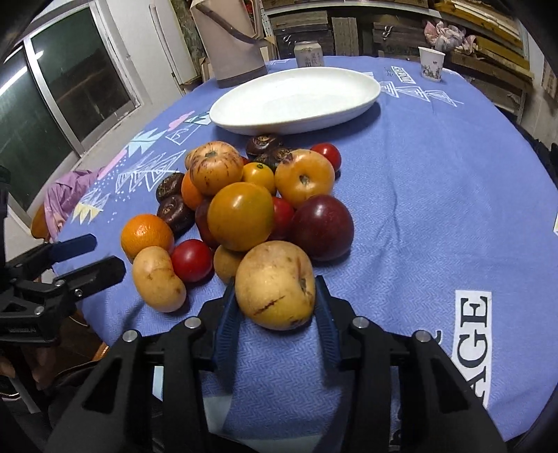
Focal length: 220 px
From the viewpoint of this photo, the point at (175, 291) is 12.0 cm away.
The distance from the point at (229, 66) to the point at (324, 87) is 32.8 cm.
The image puts the point at (384, 94) at a depth of 27.9 cm.
Measured from the camera, the farther of the point at (291, 54) and the point at (324, 87) is the point at (291, 54).
From the viewpoint of this photo, the point at (366, 59) is 47.2 cm away.
